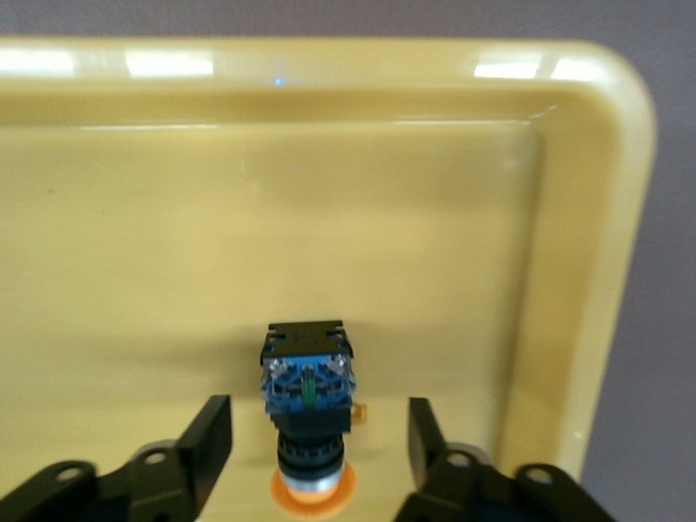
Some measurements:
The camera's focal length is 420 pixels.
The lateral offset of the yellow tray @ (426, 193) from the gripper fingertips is 4.2 cm right.
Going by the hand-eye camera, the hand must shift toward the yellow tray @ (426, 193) up.
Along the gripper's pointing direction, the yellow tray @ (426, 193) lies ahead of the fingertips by 1.8 cm.
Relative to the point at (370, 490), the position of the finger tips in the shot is higher.
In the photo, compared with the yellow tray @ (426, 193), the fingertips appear lower.
